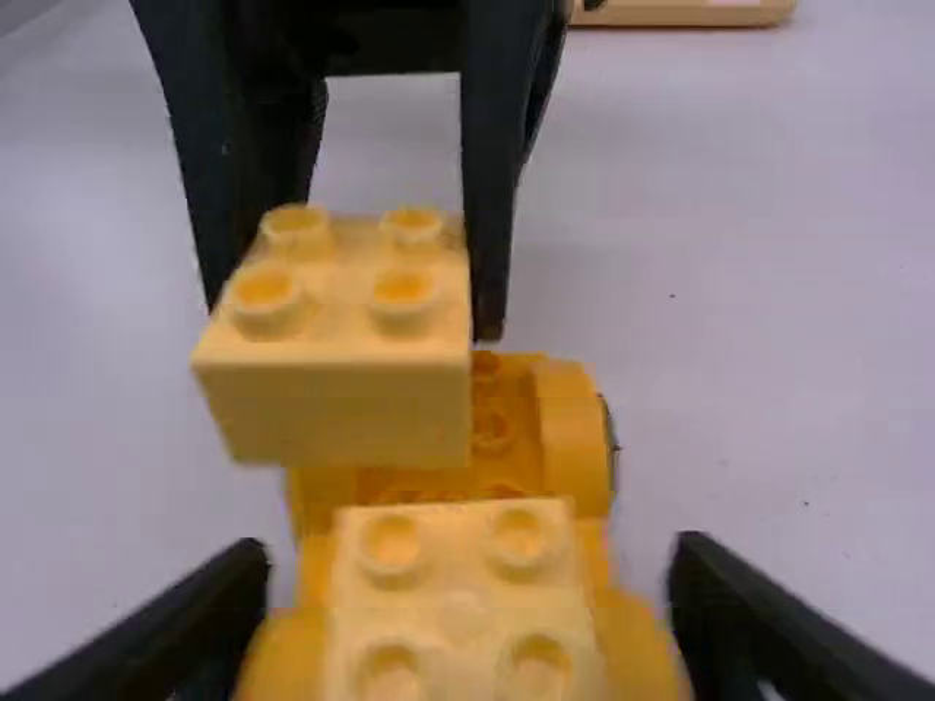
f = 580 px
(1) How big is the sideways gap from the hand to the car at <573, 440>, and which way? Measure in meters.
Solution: 0.017 m to the right.
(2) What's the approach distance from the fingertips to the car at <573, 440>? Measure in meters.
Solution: 0.010 m.
